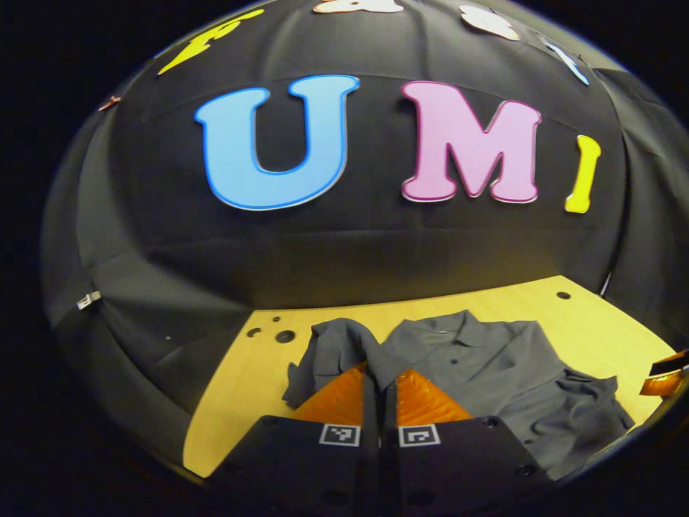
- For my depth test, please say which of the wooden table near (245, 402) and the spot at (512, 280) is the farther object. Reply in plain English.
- The spot at (512, 280) is more distant.
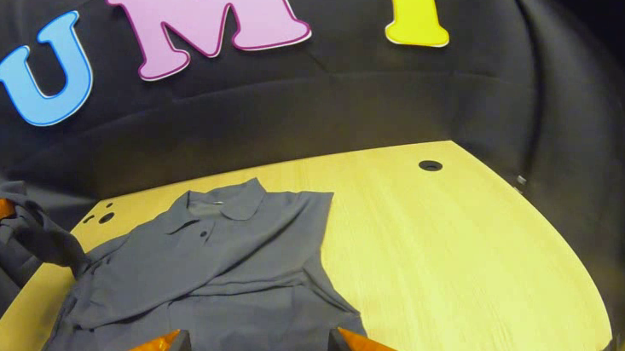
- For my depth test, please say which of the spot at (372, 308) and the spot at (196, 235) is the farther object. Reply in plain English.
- The spot at (196, 235) is more distant.
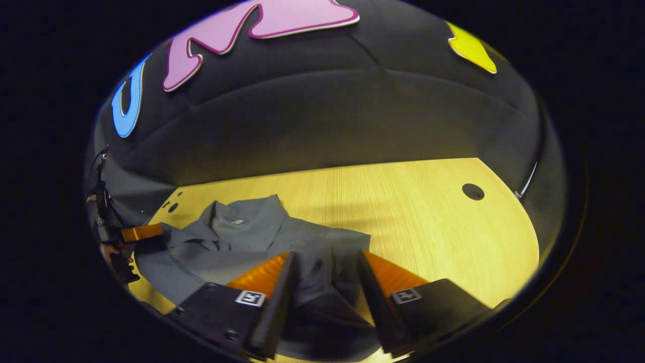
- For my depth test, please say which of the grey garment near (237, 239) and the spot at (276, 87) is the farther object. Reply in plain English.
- The grey garment near (237, 239) is more distant.
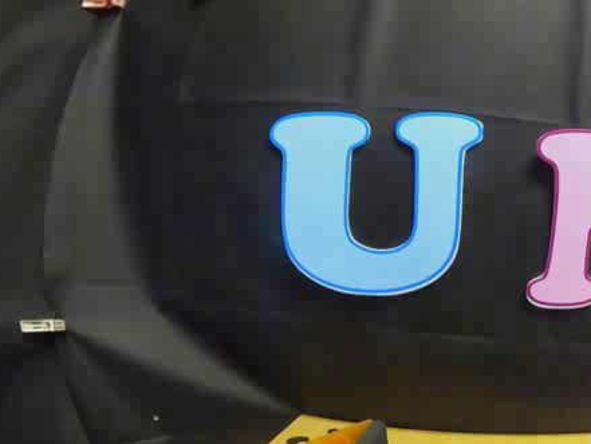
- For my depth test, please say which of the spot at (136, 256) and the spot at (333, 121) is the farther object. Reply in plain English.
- The spot at (136, 256) is more distant.
